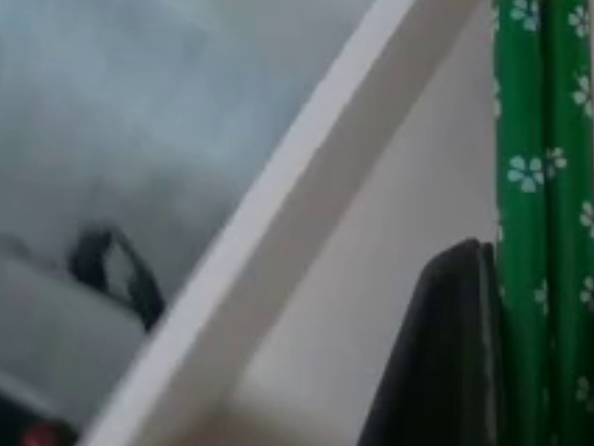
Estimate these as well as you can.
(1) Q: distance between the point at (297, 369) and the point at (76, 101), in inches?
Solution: 21.2 in
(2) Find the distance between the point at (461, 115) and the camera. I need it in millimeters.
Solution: 603 mm
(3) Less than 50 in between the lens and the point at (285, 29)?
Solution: Yes
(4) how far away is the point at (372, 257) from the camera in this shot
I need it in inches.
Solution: 23.4 in
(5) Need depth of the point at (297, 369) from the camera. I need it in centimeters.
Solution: 58.9 cm
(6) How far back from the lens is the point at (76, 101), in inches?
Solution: 40.5 in
